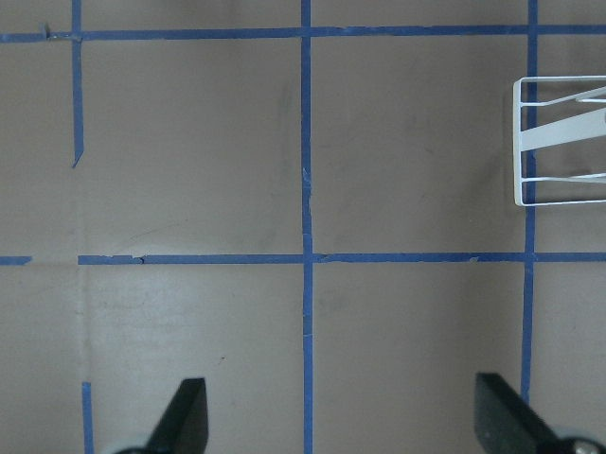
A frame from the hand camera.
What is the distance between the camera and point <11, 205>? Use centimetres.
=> 47.5cm
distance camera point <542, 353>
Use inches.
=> 18.8in
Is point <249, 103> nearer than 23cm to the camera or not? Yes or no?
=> no
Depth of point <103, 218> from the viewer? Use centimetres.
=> 47.5cm
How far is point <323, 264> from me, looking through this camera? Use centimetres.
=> 47.5cm
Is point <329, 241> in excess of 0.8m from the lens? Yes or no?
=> no
